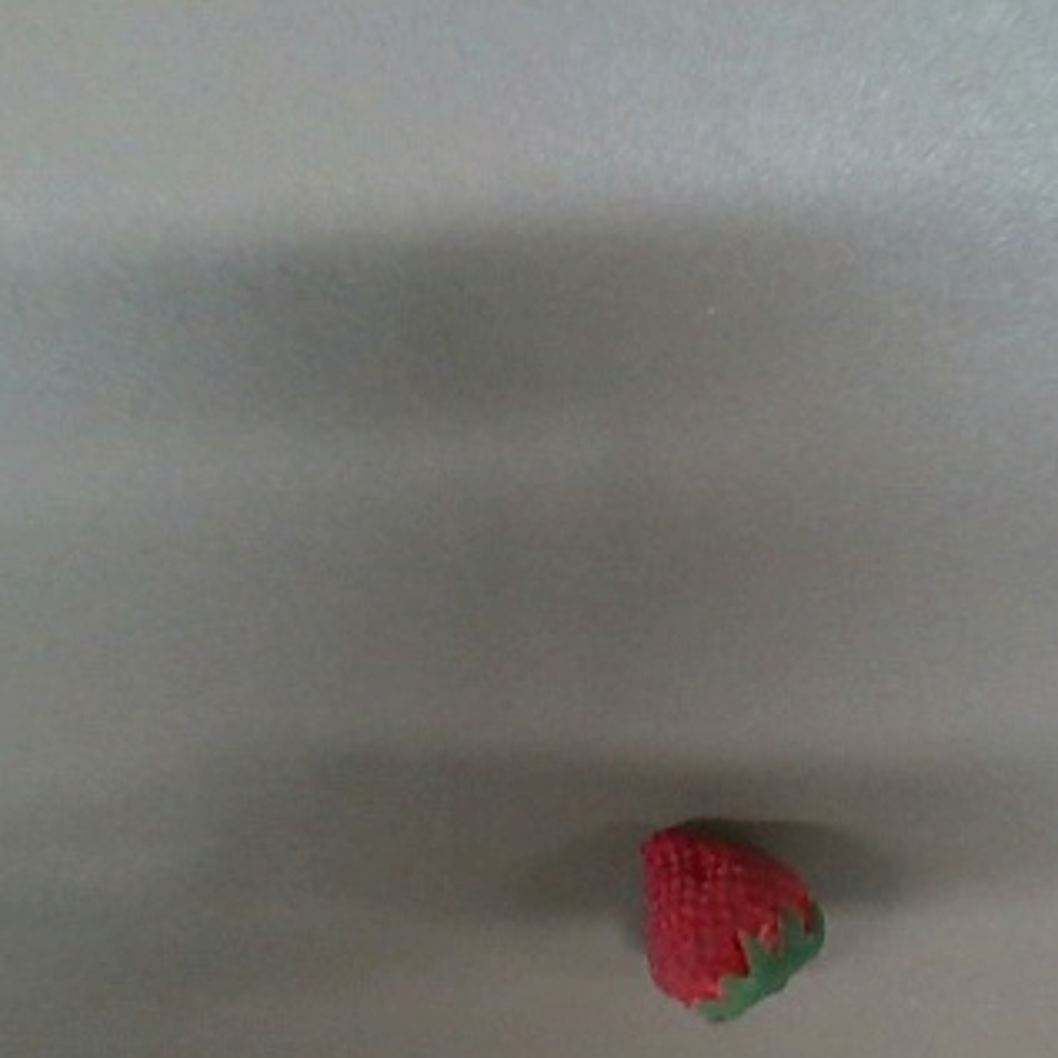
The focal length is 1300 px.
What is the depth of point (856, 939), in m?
0.264
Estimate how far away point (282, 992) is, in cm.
27.9
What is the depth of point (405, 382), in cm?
23.6
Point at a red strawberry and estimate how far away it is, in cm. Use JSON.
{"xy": [729, 919], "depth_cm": 24.7}
